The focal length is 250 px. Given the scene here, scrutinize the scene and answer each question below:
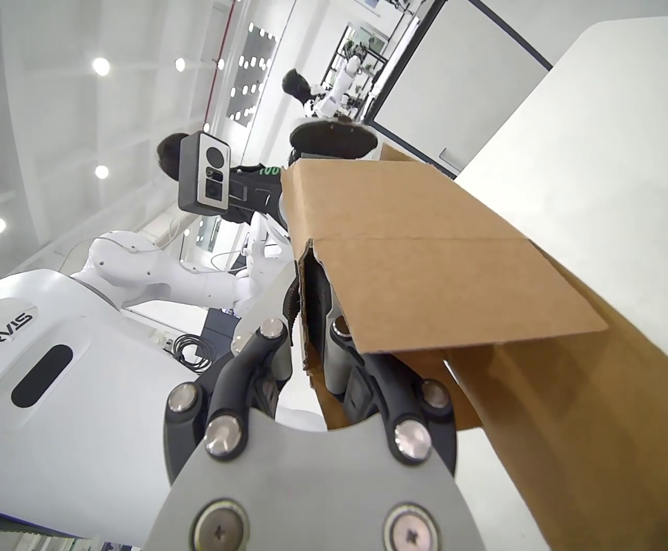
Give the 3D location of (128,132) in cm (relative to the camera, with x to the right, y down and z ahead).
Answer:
(-339.8, -239.3, 426.6)

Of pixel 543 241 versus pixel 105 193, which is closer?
pixel 543 241

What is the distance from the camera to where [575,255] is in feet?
0.830

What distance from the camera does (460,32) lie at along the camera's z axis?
22.93 inches

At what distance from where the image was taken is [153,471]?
0.865 feet

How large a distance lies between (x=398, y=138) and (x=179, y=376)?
83.3 cm

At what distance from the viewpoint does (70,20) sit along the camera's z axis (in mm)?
2645

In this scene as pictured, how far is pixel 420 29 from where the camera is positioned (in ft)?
1.930

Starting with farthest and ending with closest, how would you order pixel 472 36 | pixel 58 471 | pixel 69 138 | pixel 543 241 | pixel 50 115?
pixel 69 138
pixel 50 115
pixel 472 36
pixel 543 241
pixel 58 471

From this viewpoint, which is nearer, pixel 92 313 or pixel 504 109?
pixel 92 313

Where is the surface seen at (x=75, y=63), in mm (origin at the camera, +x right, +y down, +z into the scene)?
(-3228, -2705, 2969)

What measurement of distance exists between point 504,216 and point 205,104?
23.180 ft

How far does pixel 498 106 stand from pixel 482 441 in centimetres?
83.9

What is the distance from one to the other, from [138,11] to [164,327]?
16.303 ft

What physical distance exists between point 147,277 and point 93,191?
17.303ft

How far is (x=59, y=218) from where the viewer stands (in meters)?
3.704

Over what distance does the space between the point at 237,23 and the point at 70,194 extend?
450.9cm

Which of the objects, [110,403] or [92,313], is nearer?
[110,403]

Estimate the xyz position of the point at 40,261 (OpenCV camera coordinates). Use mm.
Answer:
(-4299, -113, 3628)

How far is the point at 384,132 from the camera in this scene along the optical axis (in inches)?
30.40

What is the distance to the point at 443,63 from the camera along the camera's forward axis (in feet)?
2.068

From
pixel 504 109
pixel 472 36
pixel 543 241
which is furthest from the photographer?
pixel 504 109

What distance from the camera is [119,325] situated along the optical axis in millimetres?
332
